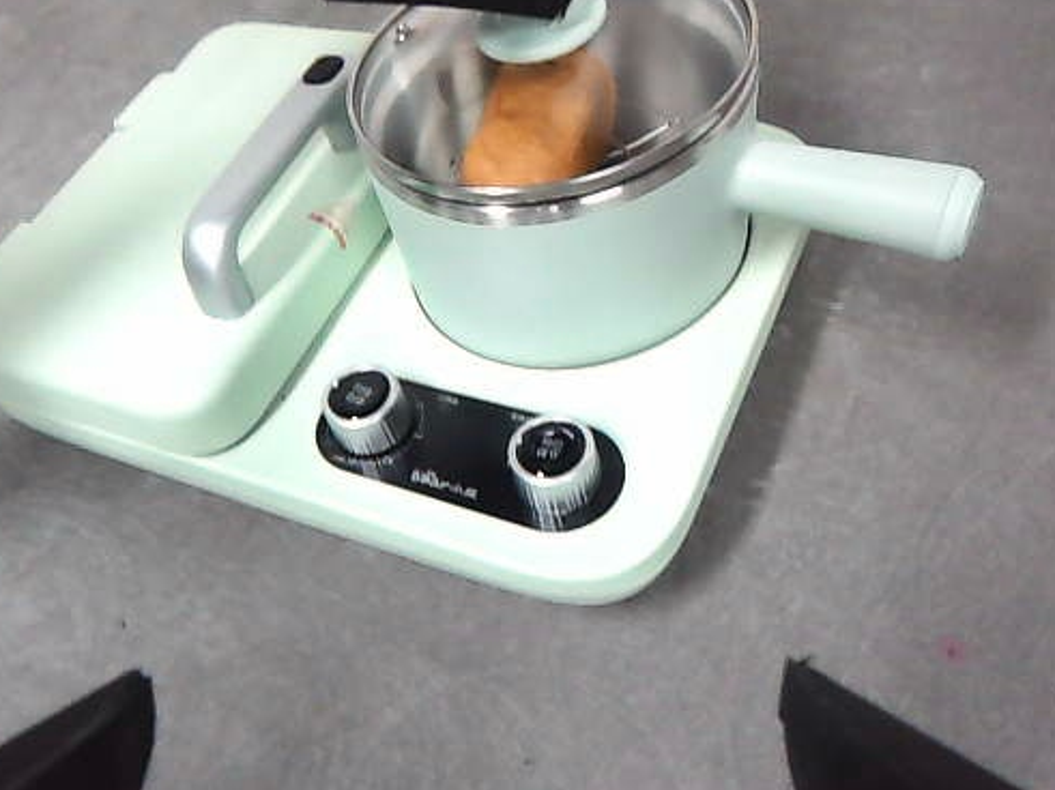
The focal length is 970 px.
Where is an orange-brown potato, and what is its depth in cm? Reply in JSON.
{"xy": [536, 114], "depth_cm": 37.0}
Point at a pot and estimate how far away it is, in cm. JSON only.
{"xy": [579, 278], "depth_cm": 35.9}
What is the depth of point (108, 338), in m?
0.423
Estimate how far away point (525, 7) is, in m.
0.340
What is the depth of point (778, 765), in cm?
34.8
